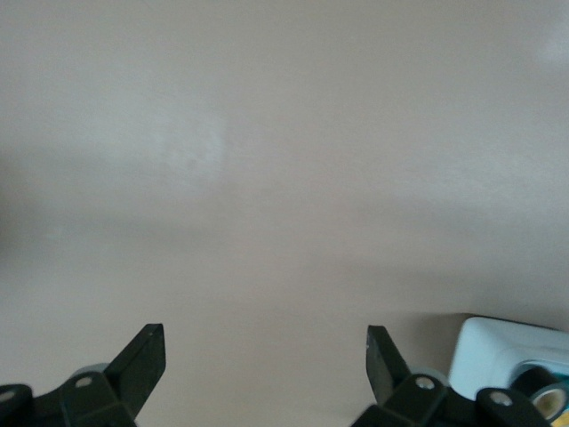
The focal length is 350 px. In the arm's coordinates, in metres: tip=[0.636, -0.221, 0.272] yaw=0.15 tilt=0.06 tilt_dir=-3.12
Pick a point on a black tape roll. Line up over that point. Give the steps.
Black tape roll: pixel (542, 387)
Going straight down, the gripper lands at: (291, 249)
Gap right in the picture ≈ 0.219 m
Gap up in the picture ≈ -0.096 m
Picture right, in the arm's axes = (cos(yaw), sin(yaw)) = (cos(0.15), sin(0.15)) = (0.989, 0.149)
Picture up, in the arm's axes = (-sin(yaw), cos(yaw)) = (-0.149, 0.989)
Move = gap right × picture right + gap up × picture up = 0.219 × (0.989, 0.149) + (-0.096) × (-0.149, 0.989) = (0.231, -0.062) m
Target = tip + move = (0.636, -0.221) + (0.231, -0.062) = (0.867, -0.283) m
Distance to move = √(0.231² + (-0.062)²) = 0.239 m
Lined up to begin with (within 0.02 m)? 0.239 ≥ 0.02, so no
